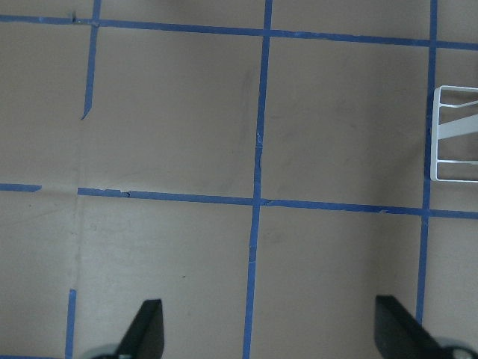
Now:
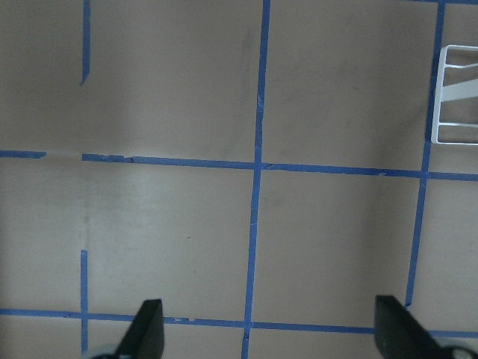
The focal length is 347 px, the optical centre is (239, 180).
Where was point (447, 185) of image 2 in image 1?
[449, 223]
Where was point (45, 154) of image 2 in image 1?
[40, 188]
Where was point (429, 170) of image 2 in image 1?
[430, 207]
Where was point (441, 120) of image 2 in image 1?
[439, 157]
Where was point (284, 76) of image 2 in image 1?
[282, 114]
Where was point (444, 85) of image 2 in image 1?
[440, 123]
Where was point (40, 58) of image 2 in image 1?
[43, 94]
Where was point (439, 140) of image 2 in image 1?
[438, 177]
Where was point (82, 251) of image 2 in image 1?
[71, 291]
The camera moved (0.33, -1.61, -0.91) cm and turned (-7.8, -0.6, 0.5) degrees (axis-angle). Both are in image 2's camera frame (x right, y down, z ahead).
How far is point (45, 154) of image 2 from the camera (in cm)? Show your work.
Same point in image 1: (40, 188)
Lens distortion: small
Without the rotation = (40, 188) rotated by (7.8, 0.6, -0.5) degrees = (44, 142)
Disparity in y = 142 - 154 = -12 px
Pixels from centre = 142 - 180 = -38 px
Depth = (focal length * move down - pixels from centre * move ahead) / disparity = (347 * (-1.61) - (-38) * (-0.91)) / (-12) = (-558.67 - 34.58) / (-12) = -593.25 / (-12) = 49.4 cm
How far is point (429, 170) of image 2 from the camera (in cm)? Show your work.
Same point in image 1: (430, 207)
Lens distortion: small
Without the rotation = (430, 207) rotated by (7.8, 0.6, -0.5) degrees = (435, 158)
Disparity in y = 158 - 170 = -12 px
Pixels from centre = 158 - 180 = -22 px
Depth = (focal length * move down - pixels from centre * move ahead) / disparity = (347 * (-1.61) - (-22) * (-0.91)) / (-12) = (-558.67 - 20.02) / (-12) = -578.69 / (-12) = 48.2 cm
